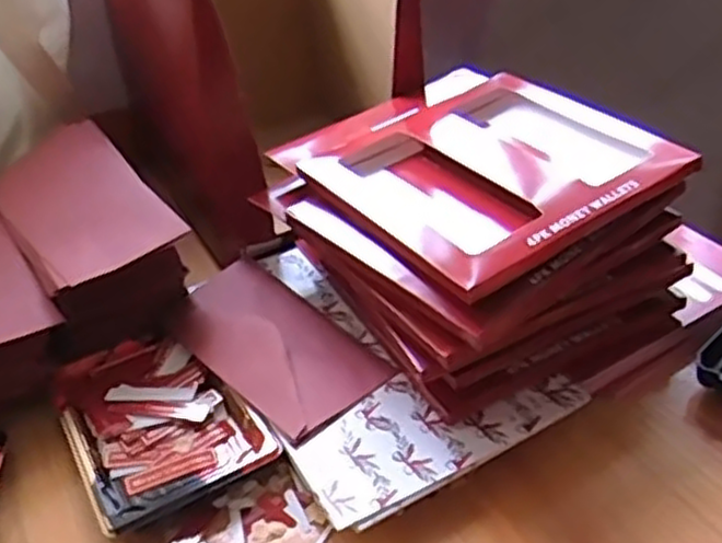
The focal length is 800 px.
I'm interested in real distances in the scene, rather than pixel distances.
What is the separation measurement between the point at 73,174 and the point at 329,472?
0.313 metres

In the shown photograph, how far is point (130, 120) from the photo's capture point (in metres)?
0.813

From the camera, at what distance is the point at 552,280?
1.566 feet

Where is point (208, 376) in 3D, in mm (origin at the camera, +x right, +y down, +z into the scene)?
(-108, 74, 569)

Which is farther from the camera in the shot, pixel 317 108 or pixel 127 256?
pixel 317 108

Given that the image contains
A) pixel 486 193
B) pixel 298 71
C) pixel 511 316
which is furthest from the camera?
pixel 298 71

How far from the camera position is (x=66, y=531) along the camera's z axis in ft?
1.591

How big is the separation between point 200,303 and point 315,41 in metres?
0.391

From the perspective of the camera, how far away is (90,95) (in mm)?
809

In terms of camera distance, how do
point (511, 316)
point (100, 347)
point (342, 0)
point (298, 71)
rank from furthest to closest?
point (298, 71) > point (342, 0) > point (100, 347) > point (511, 316)

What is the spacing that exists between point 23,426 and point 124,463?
0.248 ft

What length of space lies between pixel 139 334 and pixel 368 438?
0.202 metres

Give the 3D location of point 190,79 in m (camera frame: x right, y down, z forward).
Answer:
(-0.128, -0.144, 0.604)

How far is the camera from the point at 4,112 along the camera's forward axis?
0.729 m

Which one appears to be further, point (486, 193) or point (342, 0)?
point (342, 0)

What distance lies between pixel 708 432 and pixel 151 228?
40.2 centimetres

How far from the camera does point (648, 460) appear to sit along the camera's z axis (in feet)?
1.625

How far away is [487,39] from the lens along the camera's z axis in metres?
0.866

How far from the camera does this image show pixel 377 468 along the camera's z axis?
0.476 m

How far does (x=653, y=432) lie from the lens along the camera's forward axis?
51.0 centimetres

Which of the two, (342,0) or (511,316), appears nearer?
(511,316)

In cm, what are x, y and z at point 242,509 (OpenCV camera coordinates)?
(-7.2, 14.5, 48.9)

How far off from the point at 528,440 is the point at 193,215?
0.380m
